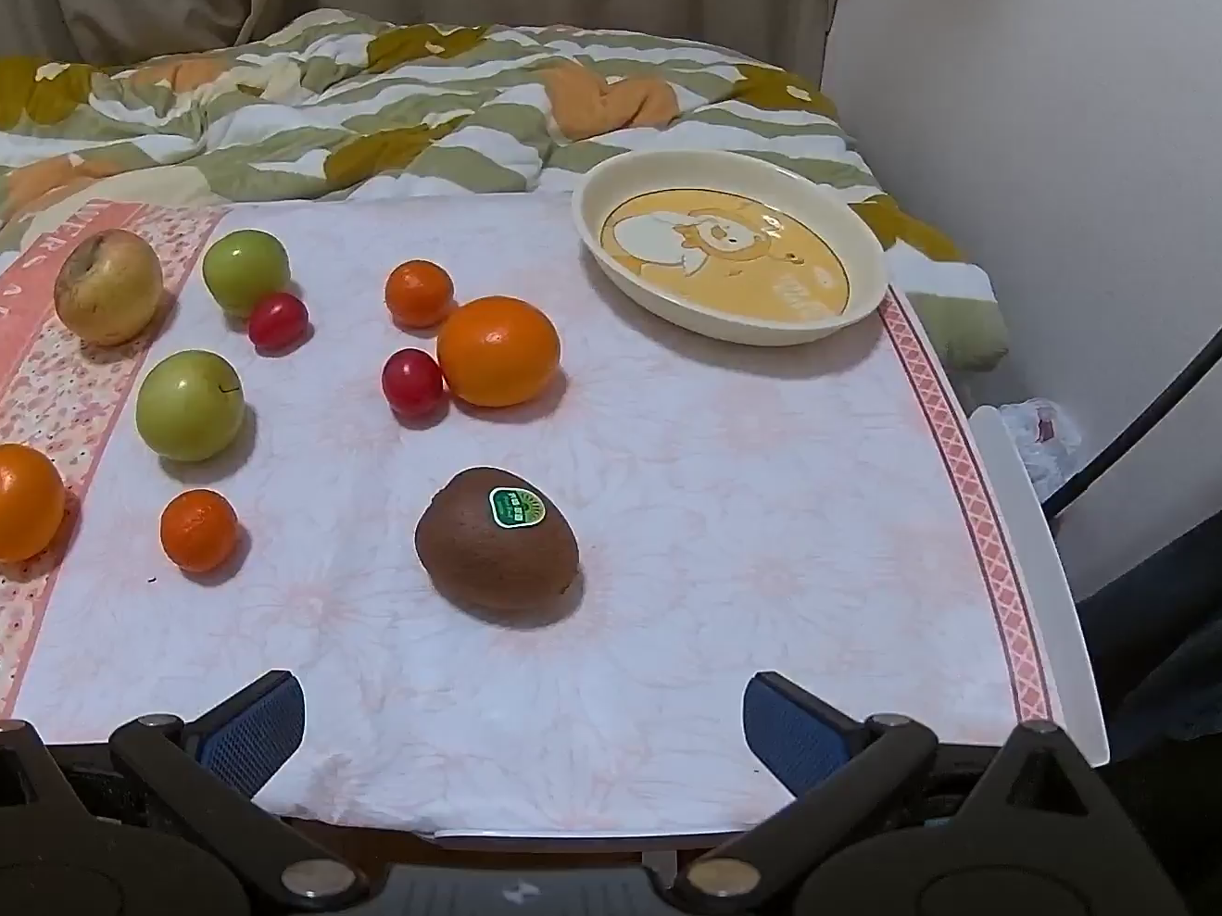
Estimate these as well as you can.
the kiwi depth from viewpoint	25.4 cm
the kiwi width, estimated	6.0 cm
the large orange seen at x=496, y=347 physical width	5.8 cm
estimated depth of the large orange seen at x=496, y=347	31.1 cm
